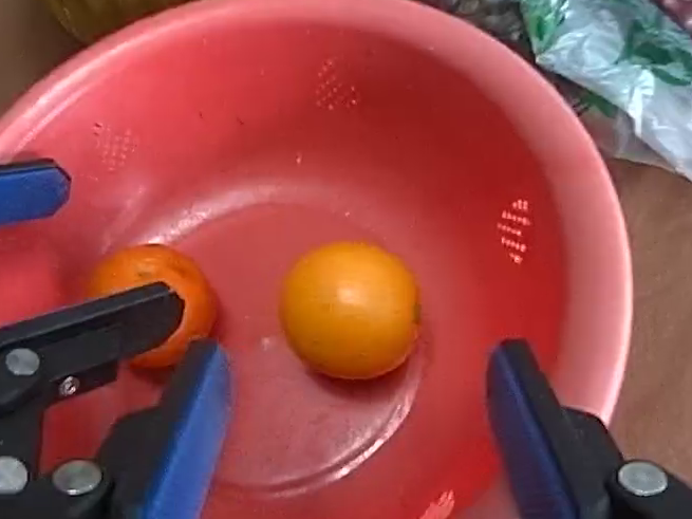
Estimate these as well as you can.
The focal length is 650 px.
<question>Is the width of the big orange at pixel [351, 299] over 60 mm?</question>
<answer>No.</answer>
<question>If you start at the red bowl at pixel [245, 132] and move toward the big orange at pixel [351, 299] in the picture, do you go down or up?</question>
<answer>down</answer>
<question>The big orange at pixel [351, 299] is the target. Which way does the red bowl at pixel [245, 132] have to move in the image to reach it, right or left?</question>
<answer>right</answer>
